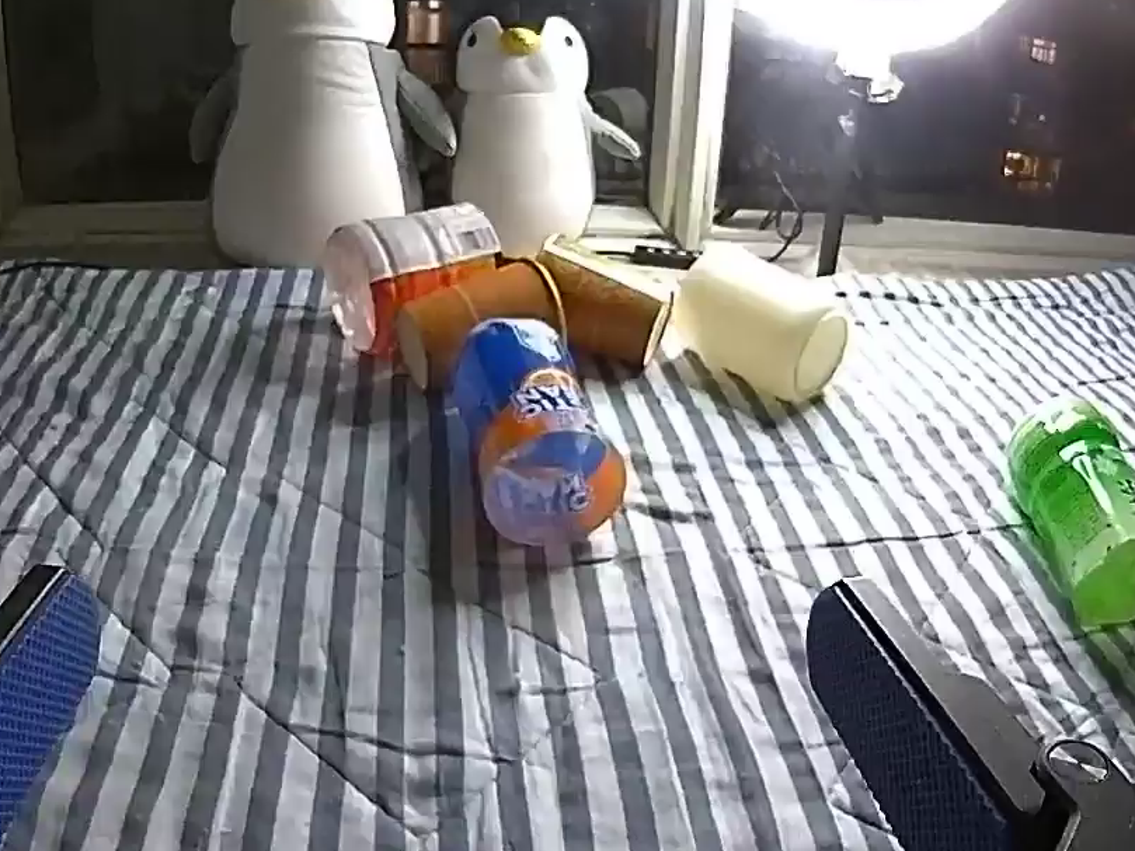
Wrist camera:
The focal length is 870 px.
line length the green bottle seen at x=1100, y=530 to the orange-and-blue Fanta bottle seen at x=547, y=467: 10.4 inches
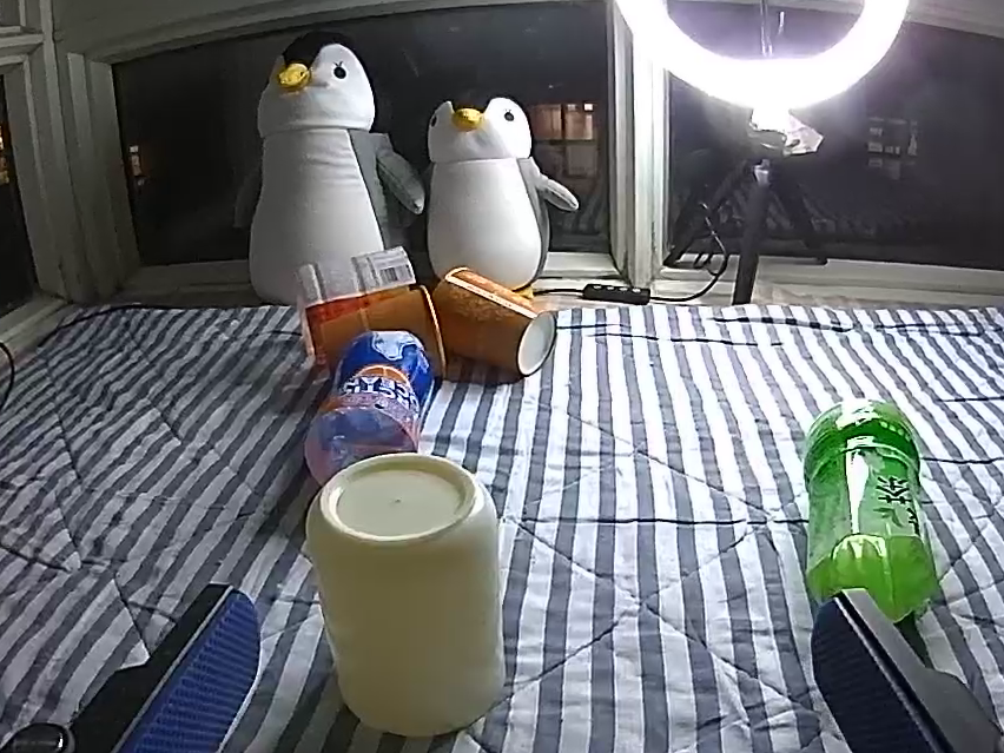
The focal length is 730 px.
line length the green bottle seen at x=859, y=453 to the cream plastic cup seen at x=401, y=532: 9.1 inches
